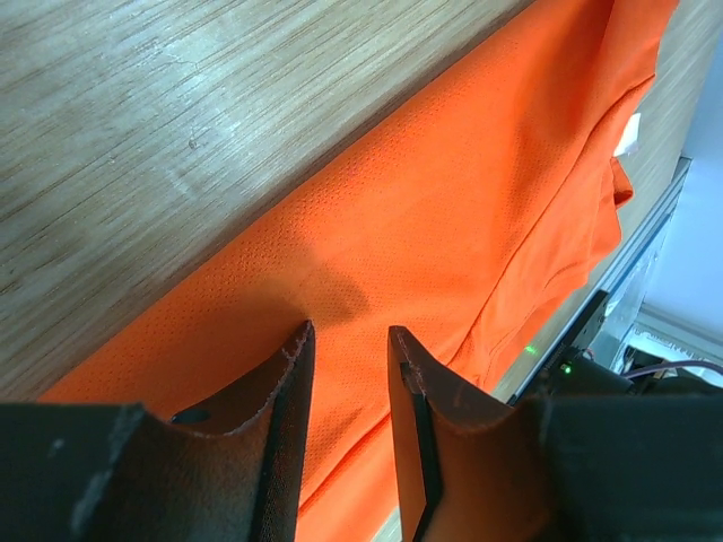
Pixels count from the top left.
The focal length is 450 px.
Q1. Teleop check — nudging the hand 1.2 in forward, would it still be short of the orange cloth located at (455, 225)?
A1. yes

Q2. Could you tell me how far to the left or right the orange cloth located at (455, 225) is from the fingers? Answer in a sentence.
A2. Relative to the jaws, the side-to-side position of the orange cloth located at (455, 225) is 1.7 in right.

